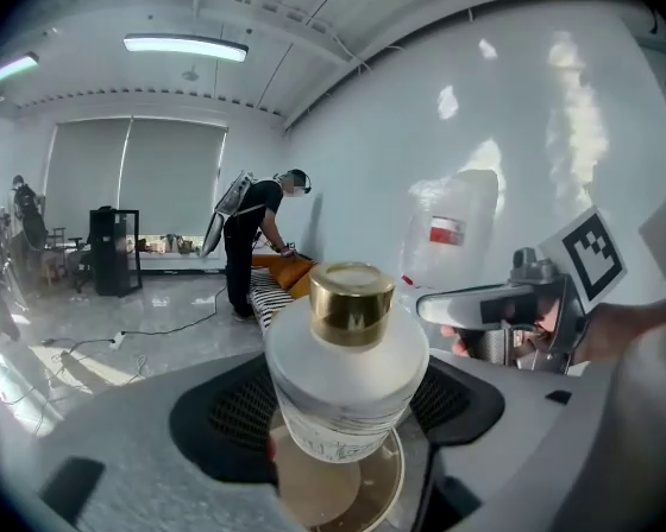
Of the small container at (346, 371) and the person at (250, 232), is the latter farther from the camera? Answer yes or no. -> Yes.
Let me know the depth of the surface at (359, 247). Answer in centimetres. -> 140.4
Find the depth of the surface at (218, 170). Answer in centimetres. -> 255.0
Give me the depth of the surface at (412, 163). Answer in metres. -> 0.973
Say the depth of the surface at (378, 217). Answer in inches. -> 48.5
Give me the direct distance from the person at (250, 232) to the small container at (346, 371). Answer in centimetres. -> 165.5
